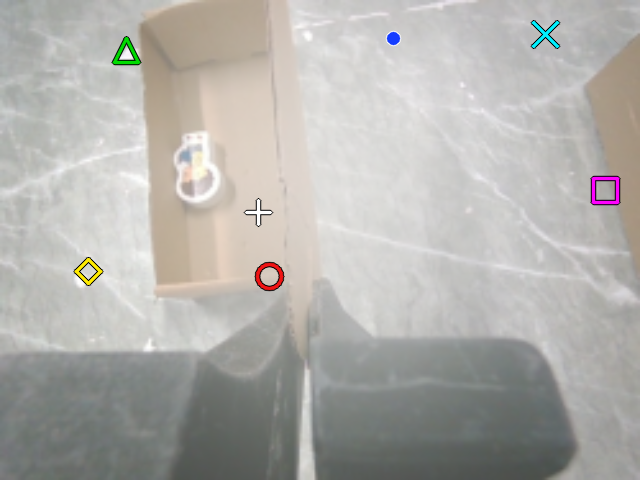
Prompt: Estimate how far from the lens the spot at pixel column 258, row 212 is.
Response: About 0.274 m from the camera.

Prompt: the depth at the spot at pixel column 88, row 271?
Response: Depth: 0.274 m.

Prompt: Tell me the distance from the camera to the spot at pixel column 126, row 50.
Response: That's 0.306 m.

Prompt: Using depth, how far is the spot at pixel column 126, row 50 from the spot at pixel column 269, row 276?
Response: About 0.218 m.

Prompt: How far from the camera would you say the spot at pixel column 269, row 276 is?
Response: Around 0.249 m.

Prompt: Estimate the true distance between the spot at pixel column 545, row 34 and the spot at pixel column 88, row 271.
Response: The distance is about 0.372 m.

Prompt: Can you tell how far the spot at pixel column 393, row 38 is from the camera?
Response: It's about 0.293 m away.

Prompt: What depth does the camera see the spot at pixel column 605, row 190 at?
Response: It's 0.262 m away.

